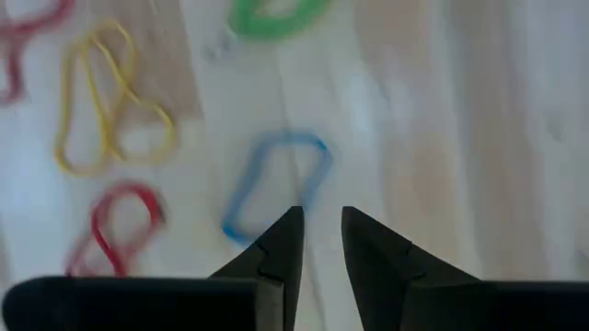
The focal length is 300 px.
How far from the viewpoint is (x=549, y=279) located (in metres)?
0.163

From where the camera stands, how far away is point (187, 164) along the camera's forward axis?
161mm

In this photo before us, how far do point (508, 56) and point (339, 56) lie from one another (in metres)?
0.088

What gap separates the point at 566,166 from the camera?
158 mm

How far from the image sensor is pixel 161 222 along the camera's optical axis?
0.536 feet

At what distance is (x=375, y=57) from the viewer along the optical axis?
0.155 m

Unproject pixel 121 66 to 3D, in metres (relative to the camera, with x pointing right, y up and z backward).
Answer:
(-0.091, 0.053, -0.157)

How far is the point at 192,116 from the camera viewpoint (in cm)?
15.8

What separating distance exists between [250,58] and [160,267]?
12.4 centimetres

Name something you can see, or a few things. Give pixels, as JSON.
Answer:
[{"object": "blue rubber band", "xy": [275, 184]}]

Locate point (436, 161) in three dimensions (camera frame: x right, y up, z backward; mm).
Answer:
(76, 3, -159)

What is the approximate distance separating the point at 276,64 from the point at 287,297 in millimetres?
123

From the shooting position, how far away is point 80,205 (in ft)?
0.536

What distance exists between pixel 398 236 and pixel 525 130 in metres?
0.128

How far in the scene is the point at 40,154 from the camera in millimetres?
161
